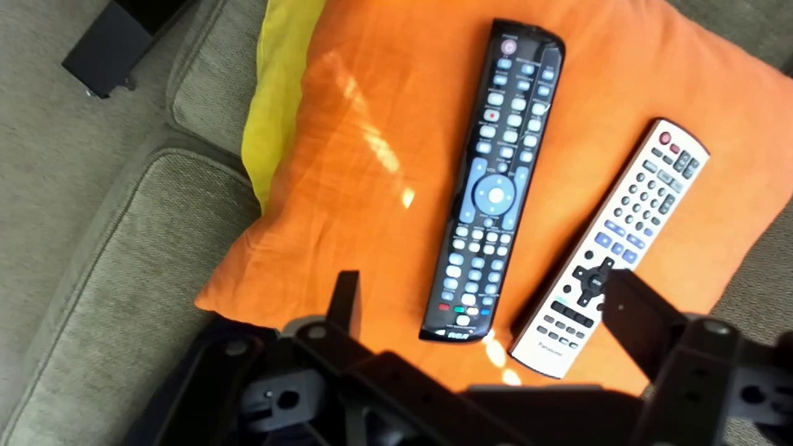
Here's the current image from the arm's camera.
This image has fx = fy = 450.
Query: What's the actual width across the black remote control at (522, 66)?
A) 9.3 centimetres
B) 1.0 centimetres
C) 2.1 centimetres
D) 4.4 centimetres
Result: D
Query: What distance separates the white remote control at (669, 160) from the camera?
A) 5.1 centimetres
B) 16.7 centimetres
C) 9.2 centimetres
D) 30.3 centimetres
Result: D
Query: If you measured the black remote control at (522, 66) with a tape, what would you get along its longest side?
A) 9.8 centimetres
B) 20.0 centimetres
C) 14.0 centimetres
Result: B
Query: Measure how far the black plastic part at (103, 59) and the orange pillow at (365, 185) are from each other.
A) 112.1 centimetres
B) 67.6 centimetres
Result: B
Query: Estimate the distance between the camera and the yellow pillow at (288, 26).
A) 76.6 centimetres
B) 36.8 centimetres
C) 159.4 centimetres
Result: B
